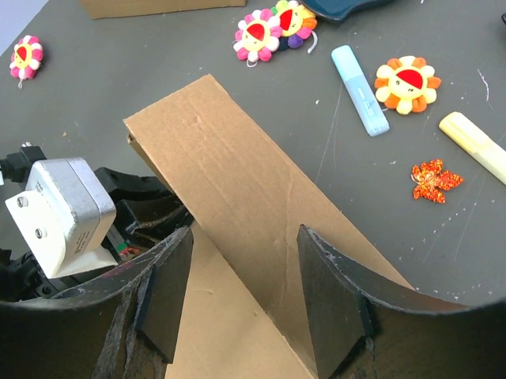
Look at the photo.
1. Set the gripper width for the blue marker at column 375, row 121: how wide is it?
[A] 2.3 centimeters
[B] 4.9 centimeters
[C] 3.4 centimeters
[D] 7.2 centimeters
[A] 2.3 centimeters
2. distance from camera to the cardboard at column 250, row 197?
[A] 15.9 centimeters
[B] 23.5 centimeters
[A] 15.9 centimeters
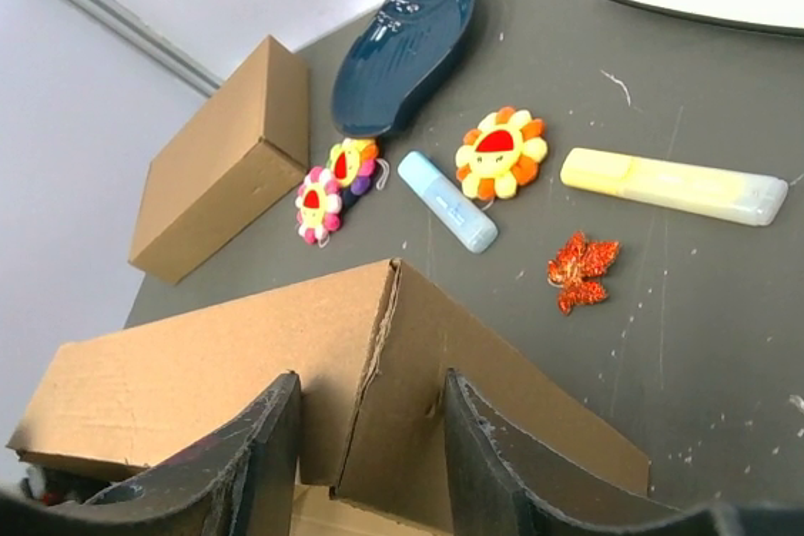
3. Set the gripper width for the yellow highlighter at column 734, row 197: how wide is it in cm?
2.2 centimeters
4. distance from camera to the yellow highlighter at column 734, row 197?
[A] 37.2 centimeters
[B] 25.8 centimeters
[B] 25.8 centimeters
